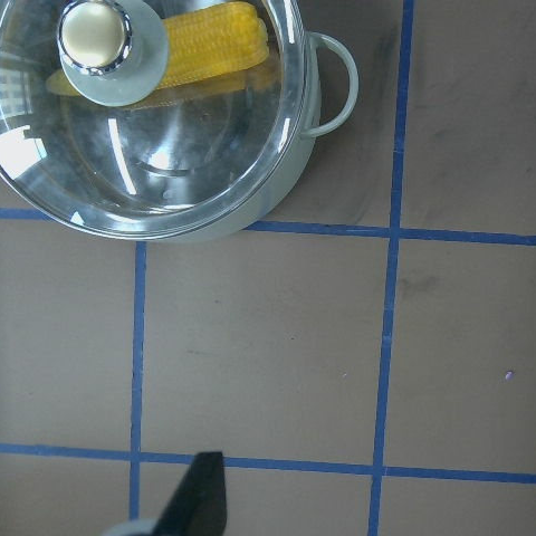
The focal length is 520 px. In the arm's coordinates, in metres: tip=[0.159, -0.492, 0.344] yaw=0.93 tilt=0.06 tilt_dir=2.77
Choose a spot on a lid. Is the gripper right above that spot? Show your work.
Lid: at (160, 166)
Spot straight below the gripper: (359, 315)
Error right in the picture: about -0.155 m
Error up in the picture: about 0.130 m
Picture right, in the arm's axes = (cos(yaw), sin(yaw)) = (cos(0.93), sin(0.93)) = (0.598, 0.802)
Picture up, in the arm's axes = (-sin(yaw), cos(yaw)) = (-0.802, 0.598)
Move = error right * picture right + error up * picture up = -0.155 * (0.598, 0.802) + 0.130 * (-0.802, 0.598) = (-0.197, -0.047) m
Target = tip + move = (0.159, -0.492) + (-0.197, -0.047) = (-0.038, -0.539) m
Length of the move = sqrt((-0.197)^2 + (-0.047)^2) = 0.203 m
Lined up (within 0.02 m)? 0.203 >= 0.02, so no
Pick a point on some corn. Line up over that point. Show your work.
Corn: at (219, 39)
Spot straight below the gripper: (359, 315)
Error right in the picture: about -0.102 m
Error up in the picture: about 0.221 m
Picture right, in the arm's axes = (cos(yaw), sin(yaw)) = (cos(0.93), sin(0.93)) = (0.598, 0.802)
Picture up, in the arm's axes = (-sin(yaw), cos(yaw)) = (-0.802, 0.598)
Move = error right * picture right + error up * picture up = -0.102 * (0.598, 0.802) + 0.221 * (-0.802, 0.598) = (-0.238, 0.050) m
Target = tip + move = (0.159, -0.492) + (-0.238, 0.050) = (-0.079, -0.442) m
Length of the move = sqrt((-0.238)^2 + 0.050^2) = 0.243 m
Already lined up (within 0.02 m)? 0.243 >= 0.02, so no
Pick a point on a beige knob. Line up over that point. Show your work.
Beige knob: at (93, 36)
Spot straight below the gripper: (359, 315)
Error right in the picture: about -0.147 m
Error up in the picture: about 0.184 m
Picture right, in the arm's axes = (cos(yaw), sin(yaw)) = (cos(0.93), sin(0.93)) = (0.598, 0.802)
Picture up, in the arm's axes = (-sin(yaw), cos(yaw)) = (-0.802, 0.598)
Move = error right * picture right + error up * picture up = -0.147 * (0.598, 0.802) + 0.184 * (-0.802, 0.598) = (-0.235, -0.008) m
Target = tip + move = (0.159, -0.492) + (-0.235, -0.008) = (-0.076, -0.500) m
Length of the move = sqrt((-0.235)^2 + (-0.008)^2) = 0.235 m
Already lined up (within 0.02 m)? 0.235 >= 0.02, so no
